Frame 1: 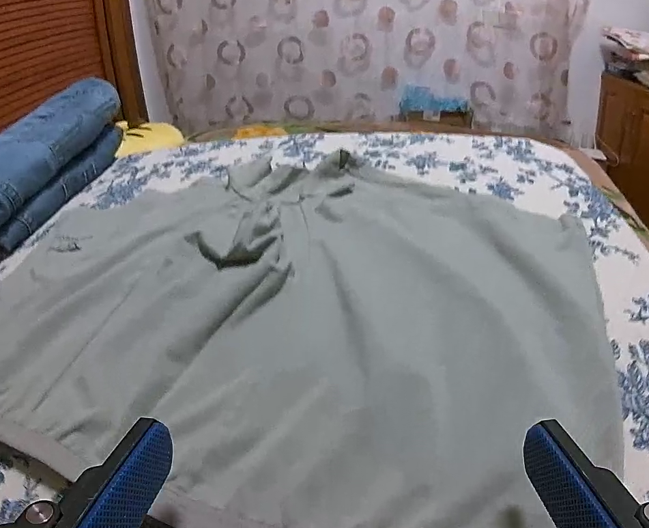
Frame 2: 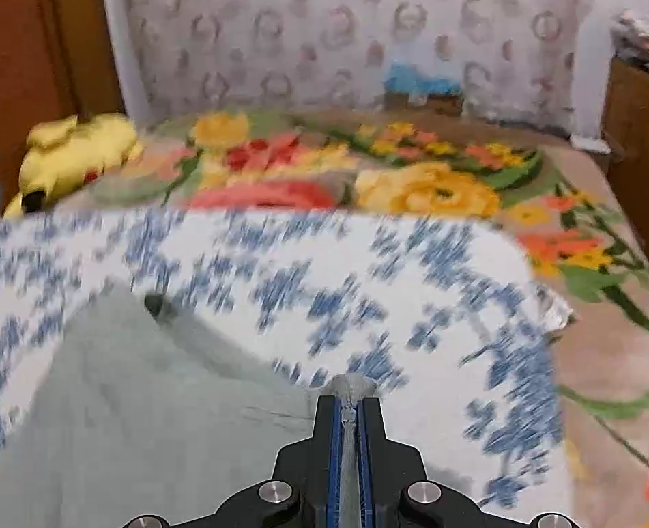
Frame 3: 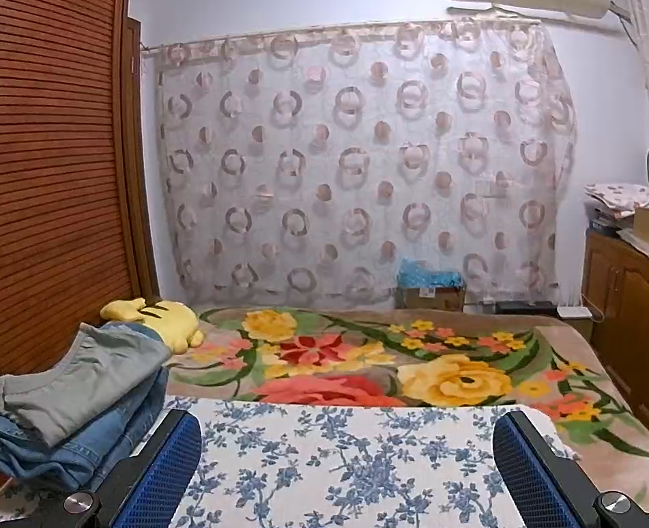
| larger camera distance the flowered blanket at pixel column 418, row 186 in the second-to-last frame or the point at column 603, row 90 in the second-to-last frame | The point at column 603, row 90 in the second-to-last frame |
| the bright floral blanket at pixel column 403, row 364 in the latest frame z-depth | 1.22 metres |
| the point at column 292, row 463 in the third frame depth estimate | 0.43 metres |
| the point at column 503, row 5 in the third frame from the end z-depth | 1.61 metres |
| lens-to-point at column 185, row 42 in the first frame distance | 1.97 metres |
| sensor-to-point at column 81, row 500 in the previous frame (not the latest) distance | 0.12 metres |
